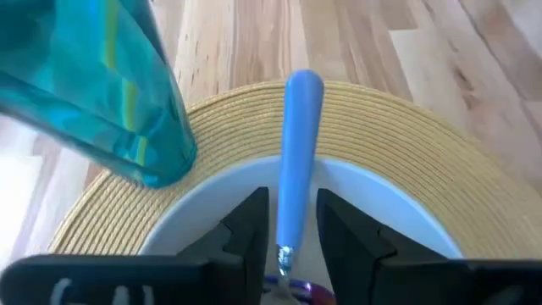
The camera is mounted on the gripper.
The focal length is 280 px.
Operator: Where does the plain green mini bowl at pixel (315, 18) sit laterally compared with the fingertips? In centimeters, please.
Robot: Not in the image.
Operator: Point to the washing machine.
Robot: Not found.
Operator: What two moves in the plane perpendicular to the gripper's axis would put the TCP in line with the spoon at pixel (301, 127)? In centimeters, please.
Robot: Right: 0.3 cm, then up: 2.4 cm.
